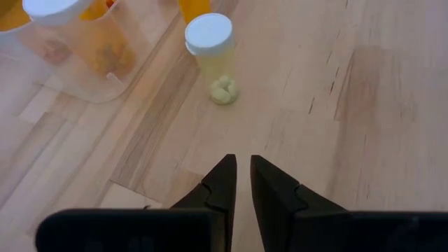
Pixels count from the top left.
Distance from the fingertips to the narrow bottle at 212,54: 62 mm.
